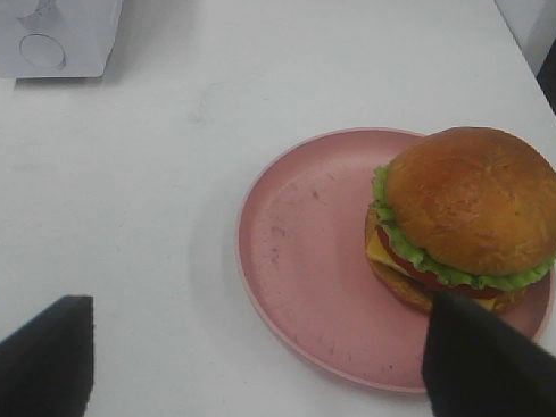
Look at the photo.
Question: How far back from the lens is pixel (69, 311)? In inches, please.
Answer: 4.1

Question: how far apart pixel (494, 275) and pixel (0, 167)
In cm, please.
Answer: 37.6

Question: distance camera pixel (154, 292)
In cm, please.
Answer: 38.8

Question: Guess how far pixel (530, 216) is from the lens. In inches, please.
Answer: 12.2

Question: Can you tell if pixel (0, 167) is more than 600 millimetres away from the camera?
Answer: no

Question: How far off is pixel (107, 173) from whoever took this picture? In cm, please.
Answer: 45.3

